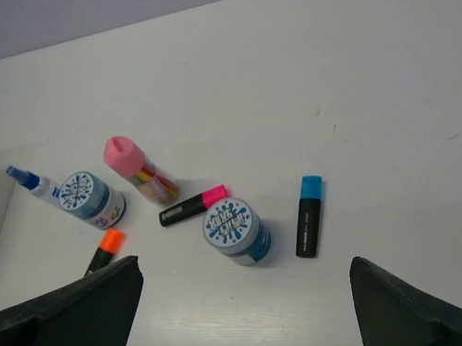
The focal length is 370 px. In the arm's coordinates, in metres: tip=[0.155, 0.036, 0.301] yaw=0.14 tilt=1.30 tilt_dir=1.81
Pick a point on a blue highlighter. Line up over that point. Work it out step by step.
Blue highlighter: pixel (309, 217)
Spot straight below the gripper: (338, 336)
Error right in the picture ≈ -0.023 m
Error up in the picture ≈ 0.139 m
Picture right, in the arm's axes = (cos(yaw), sin(yaw)) = (cos(0.14), sin(0.14)) = (0.990, 0.140)
Picture up, in the arm's axes = (-sin(yaw), cos(yaw)) = (-0.140, 0.990)
Move = error right · picture right + error up · picture up = -0.023 · (0.990, 0.140) + 0.139 · (-0.140, 0.990) = (-0.042, 0.134) m
Goal = tip + move = (0.155, 0.036) + (-0.042, 0.134) = (0.113, 0.170) m
Distance to move = √((-0.042)² + 0.134²) = 0.140 m
Lined up to begin with (within 0.02 m)? 0.140 ≥ 0.02, so no
